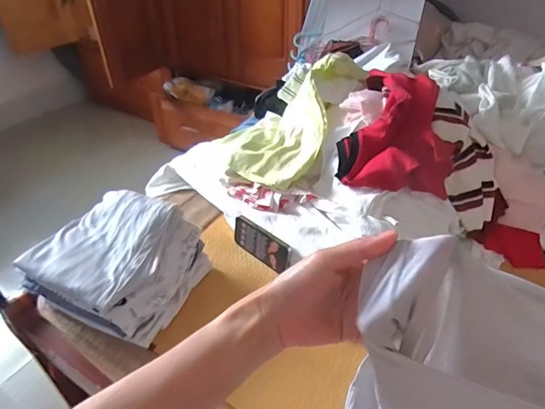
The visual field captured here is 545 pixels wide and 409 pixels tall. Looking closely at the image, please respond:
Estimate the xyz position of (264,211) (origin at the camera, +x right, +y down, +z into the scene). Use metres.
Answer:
(-0.017, 0.014, 0.804)

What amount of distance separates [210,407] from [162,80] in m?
1.873

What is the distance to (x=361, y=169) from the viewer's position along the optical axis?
29.17 inches

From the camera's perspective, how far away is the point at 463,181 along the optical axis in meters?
0.784

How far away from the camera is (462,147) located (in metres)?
0.748

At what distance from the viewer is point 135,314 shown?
0.611m

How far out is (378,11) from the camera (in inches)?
48.05

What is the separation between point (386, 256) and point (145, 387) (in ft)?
0.631

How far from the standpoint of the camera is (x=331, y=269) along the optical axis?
11.33 inches

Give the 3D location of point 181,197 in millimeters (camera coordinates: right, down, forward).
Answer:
(-221, -17, 951)

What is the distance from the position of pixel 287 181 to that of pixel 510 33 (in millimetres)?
1096

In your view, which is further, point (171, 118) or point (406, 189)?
point (171, 118)

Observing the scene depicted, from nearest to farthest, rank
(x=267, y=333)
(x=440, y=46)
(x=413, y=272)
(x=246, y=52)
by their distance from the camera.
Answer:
(x=413, y=272) < (x=267, y=333) < (x=440, y=46) < (x=246, y=52)

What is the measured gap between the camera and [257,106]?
1137 mm

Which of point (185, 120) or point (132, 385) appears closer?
point (132, 385)

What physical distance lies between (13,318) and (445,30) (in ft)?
5.053

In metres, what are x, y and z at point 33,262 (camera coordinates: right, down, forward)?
(-0.393, 0.095, 0.647)

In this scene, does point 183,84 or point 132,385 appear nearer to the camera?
point 132,385

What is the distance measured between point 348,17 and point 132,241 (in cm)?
101.5

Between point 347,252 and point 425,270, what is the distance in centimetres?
5.4

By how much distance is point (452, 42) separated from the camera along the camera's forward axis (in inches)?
54.99

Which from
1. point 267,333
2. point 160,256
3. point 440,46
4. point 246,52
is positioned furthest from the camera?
point 246,52

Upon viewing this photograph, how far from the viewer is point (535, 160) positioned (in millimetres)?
839
